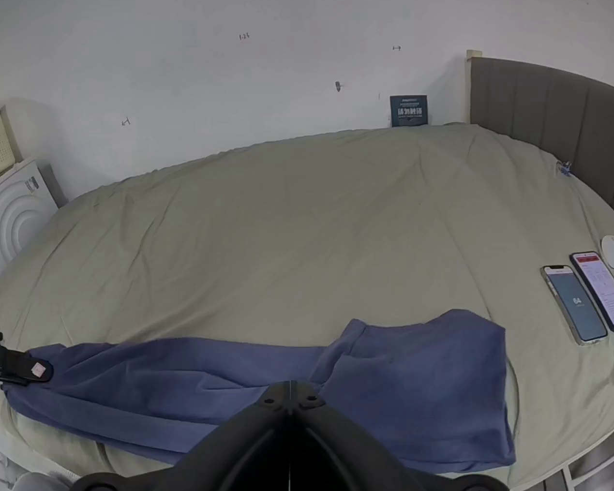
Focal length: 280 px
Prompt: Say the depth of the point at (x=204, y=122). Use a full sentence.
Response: The point at (x=204, y=122) appears at a camera distance of 109.7 centimetres.

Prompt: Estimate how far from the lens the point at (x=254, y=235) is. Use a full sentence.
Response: From the lens, the point at (x=254, y=235) is about 49.5 centimetres away.

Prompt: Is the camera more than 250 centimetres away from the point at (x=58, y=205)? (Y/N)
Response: N.

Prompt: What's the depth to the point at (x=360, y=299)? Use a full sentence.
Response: The z-distance from the camera to the point at (x=360, y=299) is 34.7 centimetres.

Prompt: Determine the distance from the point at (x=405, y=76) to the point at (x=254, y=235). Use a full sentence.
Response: A straight line from the point at (x=405, y=76) to the point at (x=254, y=235) would be 103.4 centimetres long.

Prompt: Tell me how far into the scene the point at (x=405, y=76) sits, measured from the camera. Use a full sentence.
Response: The estimated depth of the point at (x=405, y=76) from the camera is 101.5 centimetres.

